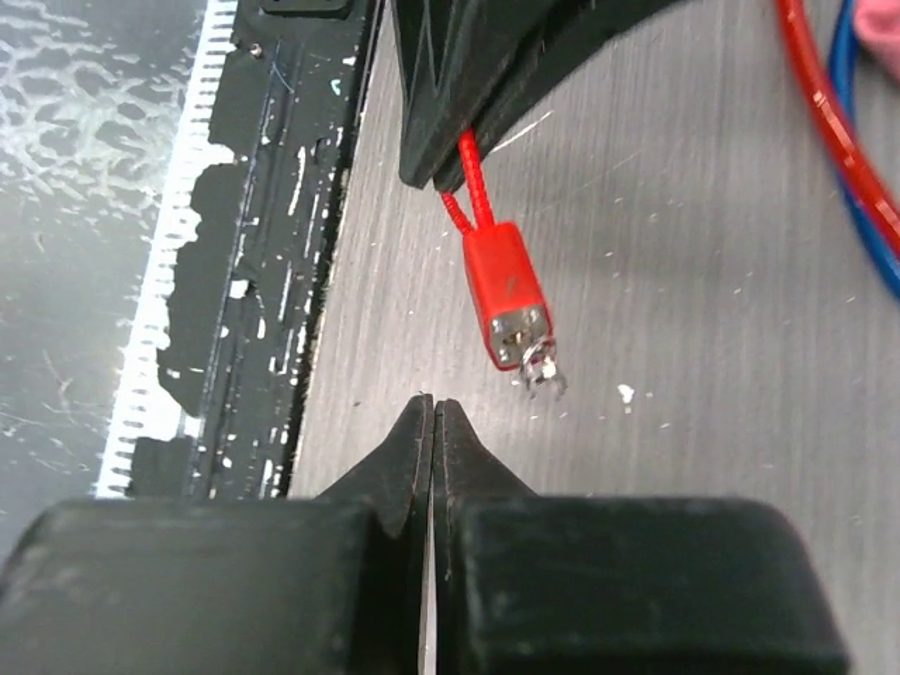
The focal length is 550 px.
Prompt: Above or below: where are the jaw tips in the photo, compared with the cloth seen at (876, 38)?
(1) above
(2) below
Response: (2)

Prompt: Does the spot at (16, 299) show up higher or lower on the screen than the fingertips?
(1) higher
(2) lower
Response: (1)

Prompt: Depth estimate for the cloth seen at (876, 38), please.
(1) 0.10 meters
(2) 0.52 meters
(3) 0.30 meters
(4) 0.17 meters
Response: (3)

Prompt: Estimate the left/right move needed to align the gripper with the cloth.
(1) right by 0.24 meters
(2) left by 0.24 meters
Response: (1)

